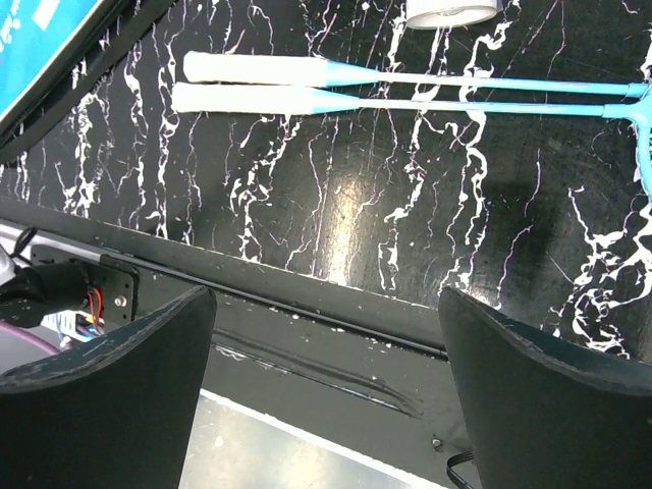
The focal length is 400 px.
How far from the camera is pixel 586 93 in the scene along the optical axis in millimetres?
297

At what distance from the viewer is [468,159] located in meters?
0.334

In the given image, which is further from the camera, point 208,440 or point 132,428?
point 208,440

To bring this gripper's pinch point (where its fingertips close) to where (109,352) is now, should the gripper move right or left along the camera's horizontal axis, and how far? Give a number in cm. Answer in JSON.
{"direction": "left", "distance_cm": 4.7}

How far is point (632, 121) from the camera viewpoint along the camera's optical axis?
0.289 metres

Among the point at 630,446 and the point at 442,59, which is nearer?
the point at 630,446

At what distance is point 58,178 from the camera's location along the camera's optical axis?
0.535 meters

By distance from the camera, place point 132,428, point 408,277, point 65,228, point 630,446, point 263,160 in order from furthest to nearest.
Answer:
point 65,228 > point 263,160 > point 408,277 > point 132,428 > point 630,446

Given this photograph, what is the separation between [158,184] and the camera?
46.8 centimetres

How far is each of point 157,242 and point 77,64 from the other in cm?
25.2

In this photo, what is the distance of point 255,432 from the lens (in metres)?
0.445

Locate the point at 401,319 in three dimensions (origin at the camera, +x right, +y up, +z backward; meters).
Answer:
(0.067, -0.066, -0.375)

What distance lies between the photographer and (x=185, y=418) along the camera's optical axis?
4.79 inches

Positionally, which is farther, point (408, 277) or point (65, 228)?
point (65, 228)

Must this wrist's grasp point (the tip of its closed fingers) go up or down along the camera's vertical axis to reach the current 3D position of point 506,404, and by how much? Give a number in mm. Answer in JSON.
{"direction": "down", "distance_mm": 17}

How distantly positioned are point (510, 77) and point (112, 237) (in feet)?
1.605

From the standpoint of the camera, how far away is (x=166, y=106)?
1.485ft

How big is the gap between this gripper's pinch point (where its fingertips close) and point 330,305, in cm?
25.6

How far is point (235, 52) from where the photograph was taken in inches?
16.18

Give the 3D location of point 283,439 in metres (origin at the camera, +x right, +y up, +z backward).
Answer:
(-0.050, -0.207, -0.431)

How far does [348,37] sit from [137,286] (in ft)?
1.231

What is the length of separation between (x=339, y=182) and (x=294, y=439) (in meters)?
0.275

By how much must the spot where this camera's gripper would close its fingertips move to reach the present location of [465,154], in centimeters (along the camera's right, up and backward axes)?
(11.6, 9.9, -18.6)

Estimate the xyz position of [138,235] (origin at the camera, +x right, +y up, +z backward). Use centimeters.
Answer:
(-24.0, 1.6, -49.6)

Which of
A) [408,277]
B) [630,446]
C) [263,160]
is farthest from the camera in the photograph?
[263,160]

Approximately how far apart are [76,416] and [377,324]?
0.331 m

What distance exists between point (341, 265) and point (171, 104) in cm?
26.9
